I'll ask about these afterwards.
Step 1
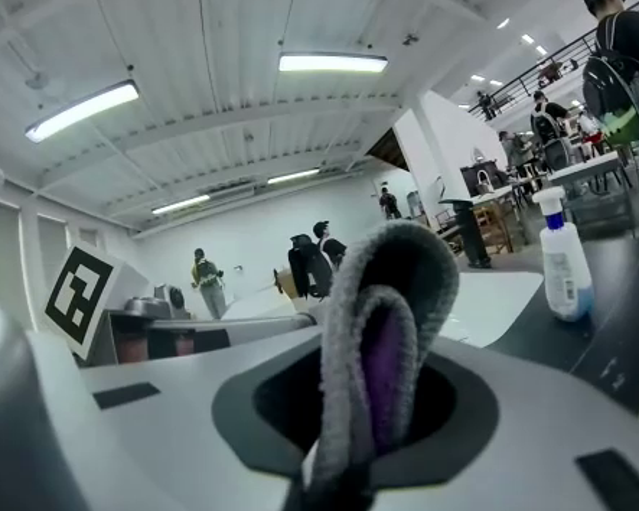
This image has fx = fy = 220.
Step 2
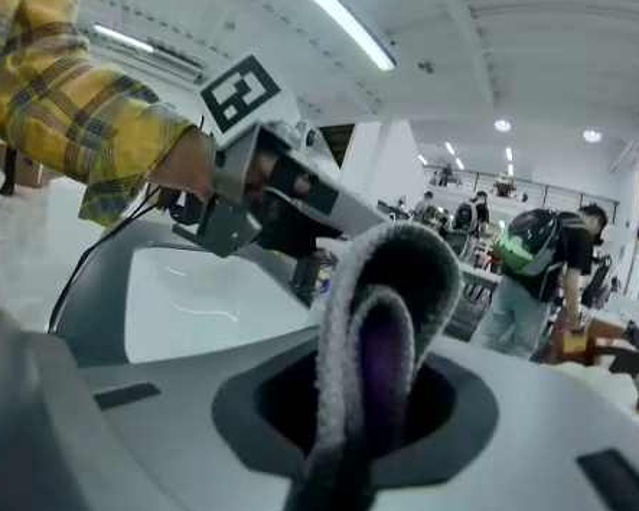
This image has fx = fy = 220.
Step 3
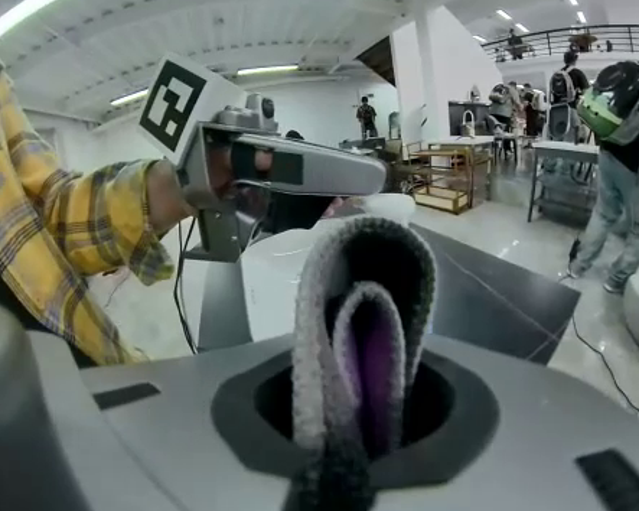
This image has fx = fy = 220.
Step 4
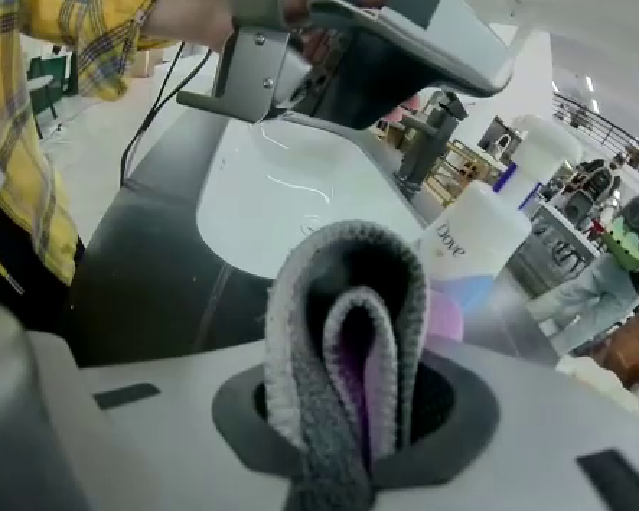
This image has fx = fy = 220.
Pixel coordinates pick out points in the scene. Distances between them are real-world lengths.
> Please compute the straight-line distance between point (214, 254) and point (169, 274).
0.04 metres
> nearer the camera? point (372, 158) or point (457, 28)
Point (457, 28)
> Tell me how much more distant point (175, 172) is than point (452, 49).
0.17 metres
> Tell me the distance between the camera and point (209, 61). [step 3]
2.78 metres
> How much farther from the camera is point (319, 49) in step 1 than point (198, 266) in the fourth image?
1.57 metres
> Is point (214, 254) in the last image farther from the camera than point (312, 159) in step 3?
Yep
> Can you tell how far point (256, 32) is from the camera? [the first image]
1.36 metres
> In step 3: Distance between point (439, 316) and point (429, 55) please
3.35 metres
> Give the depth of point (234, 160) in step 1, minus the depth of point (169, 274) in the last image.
3.69 metres
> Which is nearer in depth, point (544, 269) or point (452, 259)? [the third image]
Point (452, 259)
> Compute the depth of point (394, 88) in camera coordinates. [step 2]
2.50 metres
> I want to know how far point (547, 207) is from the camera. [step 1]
0.17 metres
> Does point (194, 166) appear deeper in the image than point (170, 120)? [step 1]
Yep
